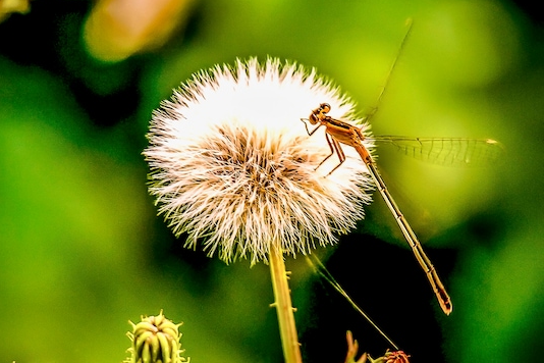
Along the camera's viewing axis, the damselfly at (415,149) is 5.5 inches out.
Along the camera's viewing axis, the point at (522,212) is 5.6 inches out.
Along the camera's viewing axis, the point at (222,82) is 5.1 inches out.
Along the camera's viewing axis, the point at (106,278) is 5.4 inches out.
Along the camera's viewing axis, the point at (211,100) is 5.0 inches out.
